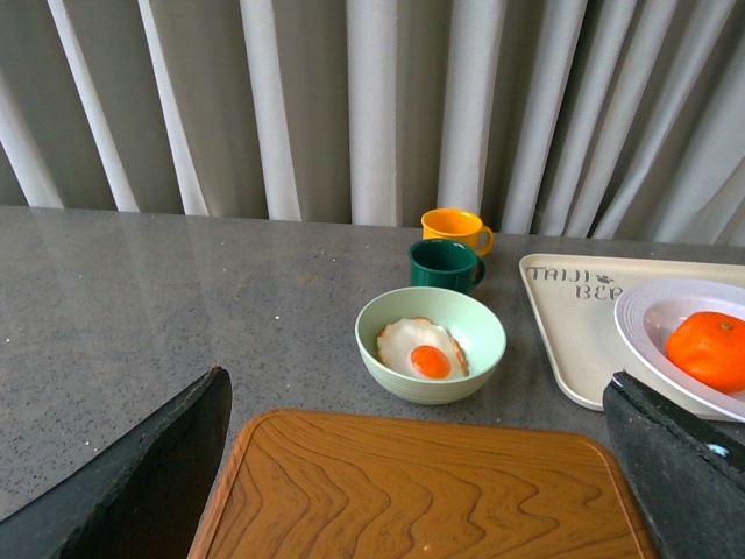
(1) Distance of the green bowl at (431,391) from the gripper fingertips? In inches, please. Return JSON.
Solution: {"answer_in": 10.5}
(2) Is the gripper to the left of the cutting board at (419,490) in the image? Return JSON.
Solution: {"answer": true}
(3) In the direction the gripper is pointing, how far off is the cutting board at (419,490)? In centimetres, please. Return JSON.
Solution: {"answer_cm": 12.8}
